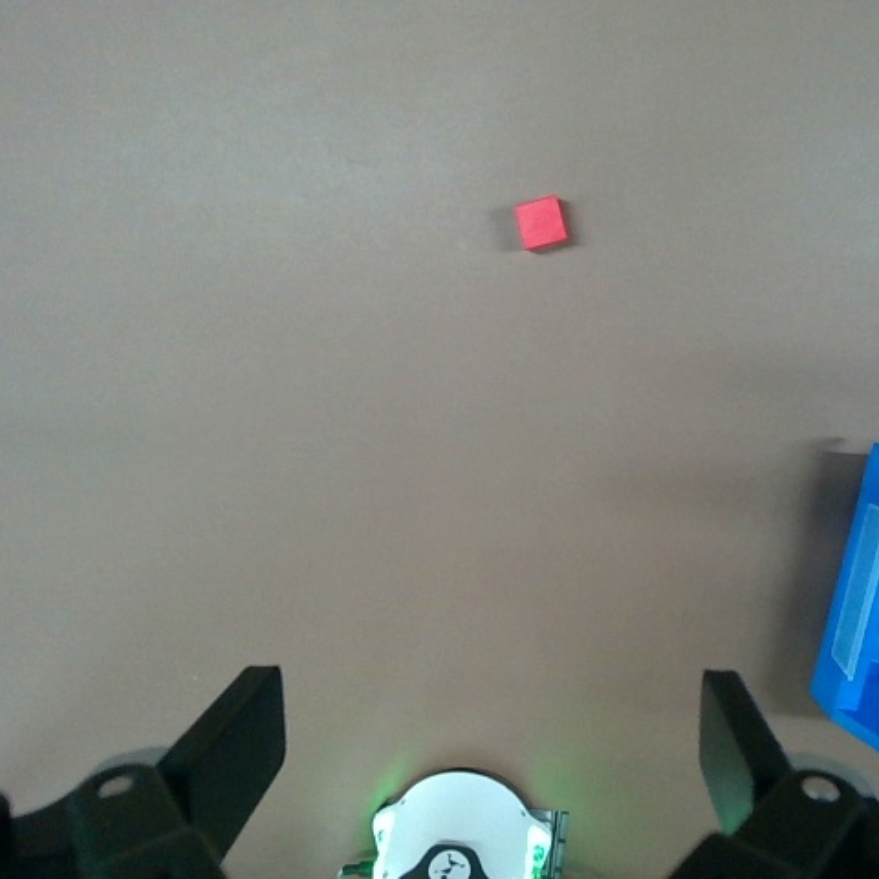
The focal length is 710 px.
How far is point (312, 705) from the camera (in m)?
0.655
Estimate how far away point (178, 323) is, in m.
0.572
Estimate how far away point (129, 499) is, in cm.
61.4
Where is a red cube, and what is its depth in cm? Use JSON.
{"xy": [539, 218], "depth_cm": 52.6}
